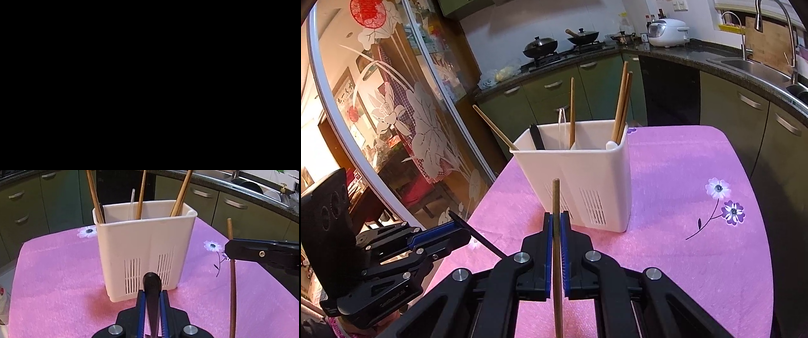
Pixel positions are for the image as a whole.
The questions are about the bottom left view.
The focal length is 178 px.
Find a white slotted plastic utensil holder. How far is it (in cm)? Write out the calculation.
Pixel: (144, 254)
Edge pixels: (99, 255), (189, 241)
Span in the image = sqrt((189 - 99)^2 + (255 - 241)^2) = 91 px
Real span ≈ 13.4 cm
Depth = focal length * real span / span in the image = 178 * 13.4 / 91 = 26.2 cm
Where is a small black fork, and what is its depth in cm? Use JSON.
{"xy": [152, 311], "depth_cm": 12.7}
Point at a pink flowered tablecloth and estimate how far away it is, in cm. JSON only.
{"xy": [55, 282], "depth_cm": 32.0}
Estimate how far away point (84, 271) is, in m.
0.356
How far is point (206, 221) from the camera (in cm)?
95.8
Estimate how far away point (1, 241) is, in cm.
107.6
